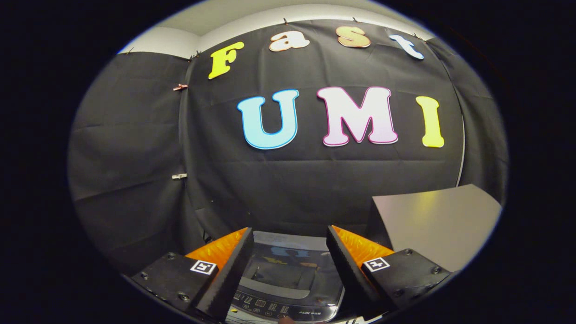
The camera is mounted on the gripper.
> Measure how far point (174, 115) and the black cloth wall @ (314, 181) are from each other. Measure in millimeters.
1043 mm.
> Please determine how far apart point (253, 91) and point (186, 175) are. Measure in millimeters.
747 mm.
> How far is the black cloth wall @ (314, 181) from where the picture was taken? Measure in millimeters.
688 mm.
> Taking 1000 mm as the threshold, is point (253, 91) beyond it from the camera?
No.
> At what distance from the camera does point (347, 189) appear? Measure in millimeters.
648 mm.
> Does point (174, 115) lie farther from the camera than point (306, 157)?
Yes.
